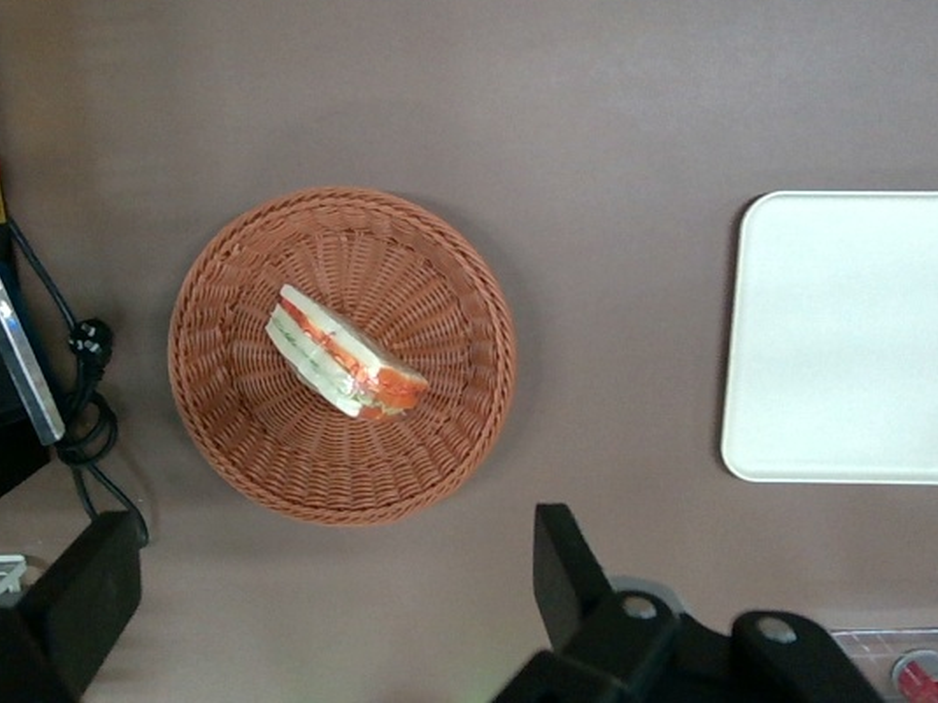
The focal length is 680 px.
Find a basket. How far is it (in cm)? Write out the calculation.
Location: (363, 251)
Edges: (169, 356), (514, 356)
Size in pixels = 514 - 169 = 345 px
Actual size ≈ 29.3 cm
Depth = focal length · actual size / size in pixels = 680 · 29.3 / 345 = 57.8 cm
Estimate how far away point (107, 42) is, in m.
0.590
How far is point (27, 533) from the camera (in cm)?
67.5
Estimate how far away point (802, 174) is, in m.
0.585
